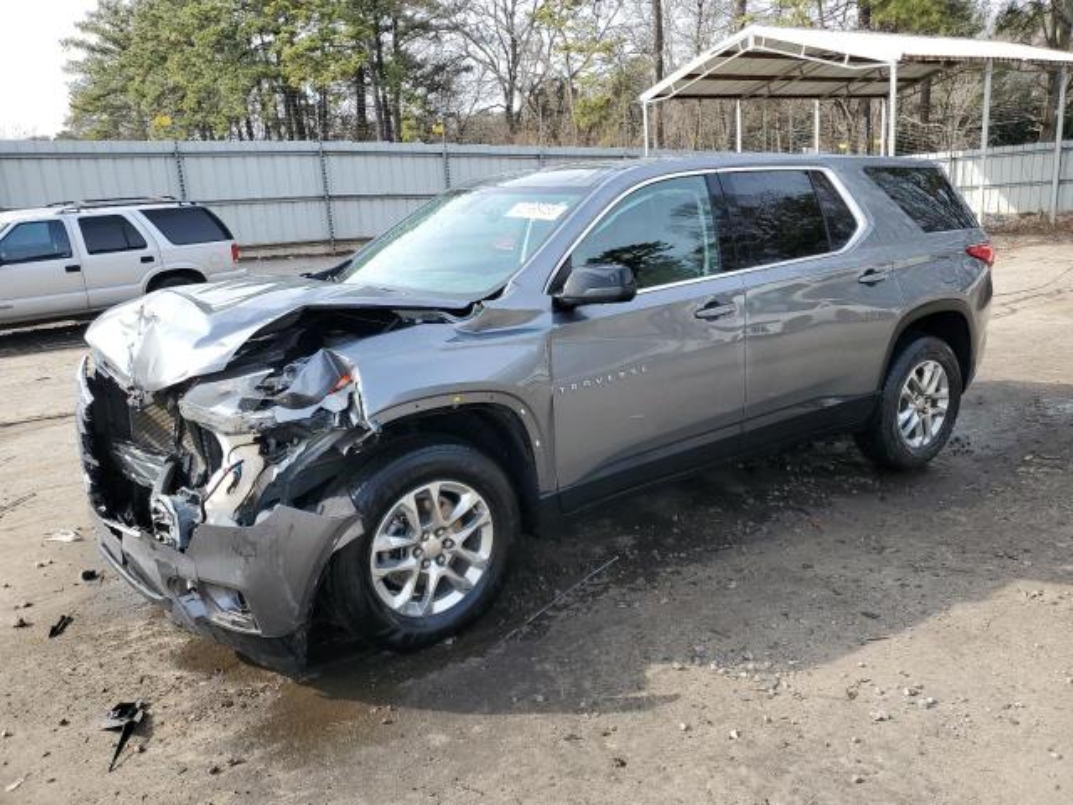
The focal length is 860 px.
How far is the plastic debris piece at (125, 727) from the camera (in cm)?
312.4
